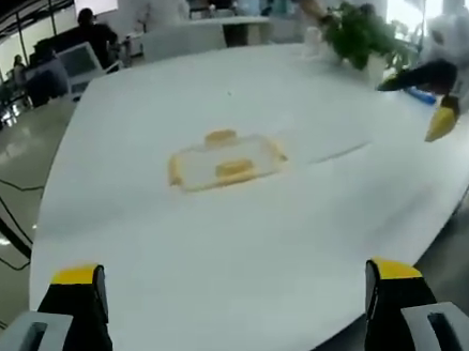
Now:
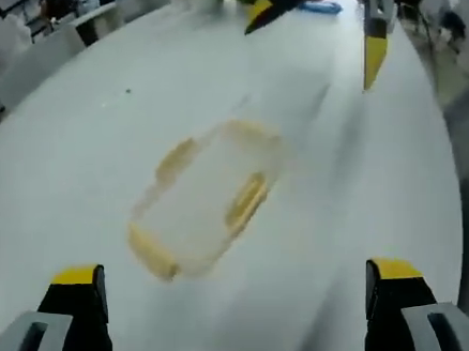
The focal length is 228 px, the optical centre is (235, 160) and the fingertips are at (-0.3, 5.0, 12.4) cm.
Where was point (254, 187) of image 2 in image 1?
[242, 166]
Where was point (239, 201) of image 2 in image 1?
[226, 166]
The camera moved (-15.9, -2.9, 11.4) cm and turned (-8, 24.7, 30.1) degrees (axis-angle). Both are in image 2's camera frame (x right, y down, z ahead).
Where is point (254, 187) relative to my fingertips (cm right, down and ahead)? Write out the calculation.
Match in image 1: (242, 166)
Lens distortion: small
Without the rotation = (242, 166) rotated by (8, -24.7, -30.1) degrees = (137, 157)
Shift in x = 137 − 254 = -117 px
Pixels from centre = 137 − 235 = -98 px
Depth = (focal length × move right − pixels from centre × move ahead) ÷ shift = (228 × (-15.9) − (-98) × 11.4) ÷ (-117) = (-3625.2 − (-1117.2)) ÷ (-117) = -2508 ÷ (-117) = 21.4 cm
Right of the camera = (x − centre x) × depth ÷ focal length = (254 − 235) × 21.4 ÷ 228 = 1.8 cm
Down from the camera = (y − centre y) × depth ÷ focal length = (187 − 160) × 21.4 ÷ 228 = 2.5 cm
From the fingertips = (right, down, depth) − fingertips = (1.8, 2.5, 21.4) − (-0.3, 5.0, 12.4) = (2.1, -2.5, 9.0) cm
Between the fingers? no
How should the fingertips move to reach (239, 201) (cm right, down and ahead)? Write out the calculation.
Match in image 1: (226, 166)
Lens distortion: small
Without the rotation = (226, 166) rotated by (8, -24.7, -30.1) degrees = (120, 166)
Shift in x = 120 − 239 = -119 px
Pixels from centre = 120 − 235 = -115 px
Depth = (focal length × move right − pixels from centre × move ahead) ÷ shift = (228 × (-15.9) − (-115) × 11.4) ÷ (-119) = (-3625.2 − (-1311)) ÷ (-119) = -2314.2 ÷ (-119) = 19.4 cm
Right of the camera = (x − centre x) × depth ÷ focal length = (239 − 235) × 19.4 ÷ 228 = 0.3 cm
Down from the camera = (y − centre y) × depth ÷ focal length = (201 − 160) × 19.4 ÷ 228 = 3.5 cm
From the fingertips = (right, down, depth) − fingertips = (0.3, 3.5, 19.4) − (-0.3, 5.0, 12.4) = (0.6, -1.5, 7.0) cm
Between the fingers? no
